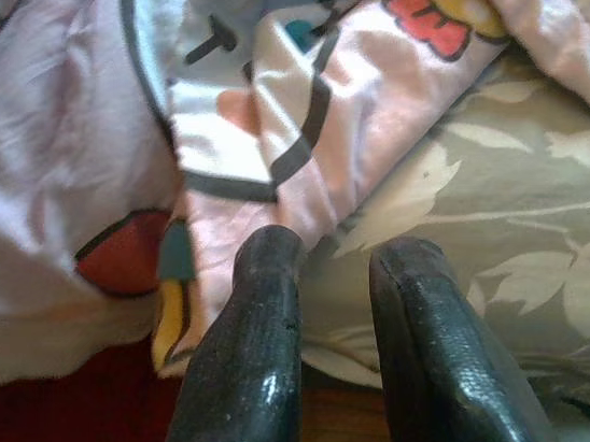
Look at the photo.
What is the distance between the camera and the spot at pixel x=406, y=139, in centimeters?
Estimated at 22.6 cm.
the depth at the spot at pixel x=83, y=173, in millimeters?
Around 207 mm.
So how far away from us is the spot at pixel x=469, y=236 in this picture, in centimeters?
23.0 cm or so.
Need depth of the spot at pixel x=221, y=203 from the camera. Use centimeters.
18.9 cm from the camera.
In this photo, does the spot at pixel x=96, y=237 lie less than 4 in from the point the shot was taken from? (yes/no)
no
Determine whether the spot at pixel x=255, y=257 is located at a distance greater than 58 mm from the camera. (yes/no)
yes
